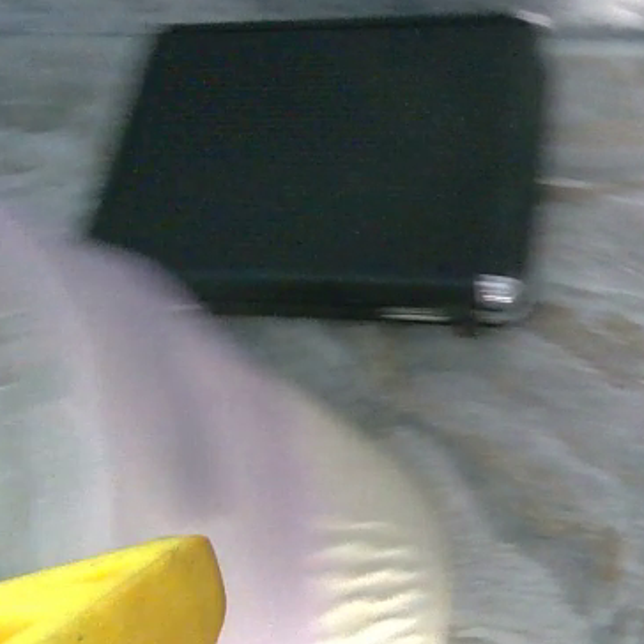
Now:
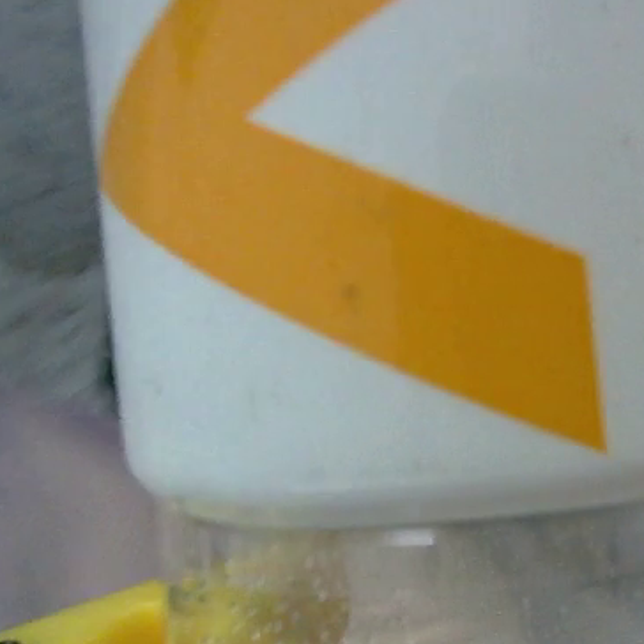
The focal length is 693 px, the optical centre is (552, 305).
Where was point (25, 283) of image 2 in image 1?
out of view
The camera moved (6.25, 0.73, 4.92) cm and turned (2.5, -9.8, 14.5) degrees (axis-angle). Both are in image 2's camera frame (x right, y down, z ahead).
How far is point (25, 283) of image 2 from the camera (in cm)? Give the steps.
In image 1: out of view, so can't triangulate
Depth by eye ~ 61.6 cm
